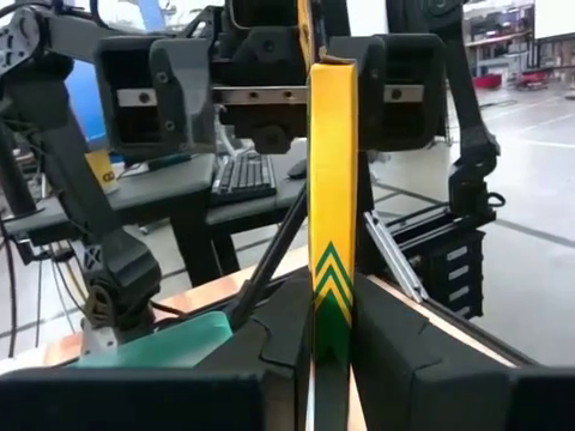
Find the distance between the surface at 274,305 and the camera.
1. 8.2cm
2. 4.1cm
1
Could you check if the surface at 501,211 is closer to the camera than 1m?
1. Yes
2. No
2
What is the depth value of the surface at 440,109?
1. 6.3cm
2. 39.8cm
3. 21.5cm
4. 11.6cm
3
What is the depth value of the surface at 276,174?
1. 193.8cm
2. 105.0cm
2
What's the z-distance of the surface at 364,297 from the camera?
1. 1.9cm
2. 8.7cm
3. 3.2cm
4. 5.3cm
2
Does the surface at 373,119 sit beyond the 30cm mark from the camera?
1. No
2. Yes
1
